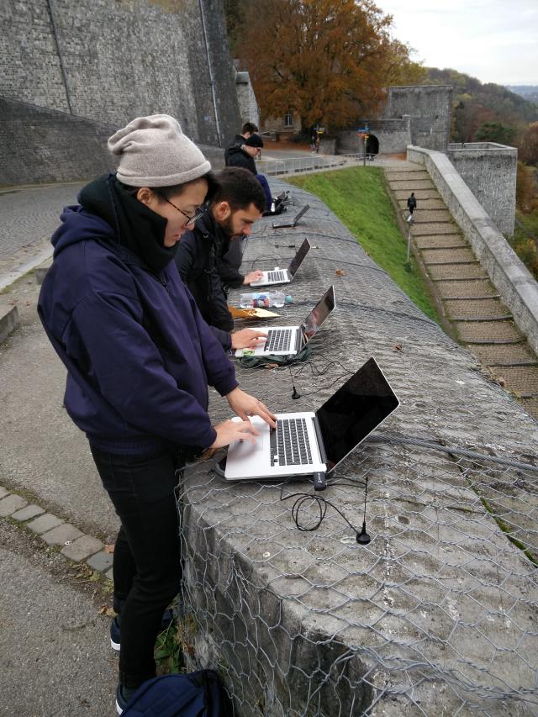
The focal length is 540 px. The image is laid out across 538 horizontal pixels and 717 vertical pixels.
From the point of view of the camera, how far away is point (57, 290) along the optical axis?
170 cm

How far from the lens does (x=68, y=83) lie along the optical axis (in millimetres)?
22609

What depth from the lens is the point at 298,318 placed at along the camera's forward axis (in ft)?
15.4

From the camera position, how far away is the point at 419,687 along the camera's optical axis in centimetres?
152

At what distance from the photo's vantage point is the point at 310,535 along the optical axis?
2088 millimetres

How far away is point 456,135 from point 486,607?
6426cm

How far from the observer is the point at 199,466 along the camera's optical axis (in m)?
2.46

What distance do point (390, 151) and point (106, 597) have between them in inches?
1311

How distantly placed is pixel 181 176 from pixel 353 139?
34.8m

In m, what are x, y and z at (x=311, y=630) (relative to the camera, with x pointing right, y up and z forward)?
(0.13, -0.84, 1.67)

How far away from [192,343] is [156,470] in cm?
51

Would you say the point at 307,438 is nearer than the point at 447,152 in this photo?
Yes

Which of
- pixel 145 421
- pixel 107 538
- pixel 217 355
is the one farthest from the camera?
pixel 107 538

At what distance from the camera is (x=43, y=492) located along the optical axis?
3.79 meters

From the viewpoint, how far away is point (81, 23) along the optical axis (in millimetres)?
22781

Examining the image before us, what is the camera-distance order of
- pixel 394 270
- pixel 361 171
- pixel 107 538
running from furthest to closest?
1. pixel 361 171
2. pixel 394 270
3. pixel 107 538

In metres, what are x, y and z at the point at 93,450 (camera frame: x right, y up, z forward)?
(-0.64, -0.34, 1.99)

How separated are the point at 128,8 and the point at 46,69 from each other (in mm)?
6241

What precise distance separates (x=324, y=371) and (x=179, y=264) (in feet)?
3.98

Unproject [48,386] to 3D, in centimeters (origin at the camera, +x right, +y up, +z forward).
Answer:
(-215, -27, 527)

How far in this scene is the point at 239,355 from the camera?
390 cm

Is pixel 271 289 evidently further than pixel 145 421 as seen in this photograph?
Yes

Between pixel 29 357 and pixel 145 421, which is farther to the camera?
pixel 29 357
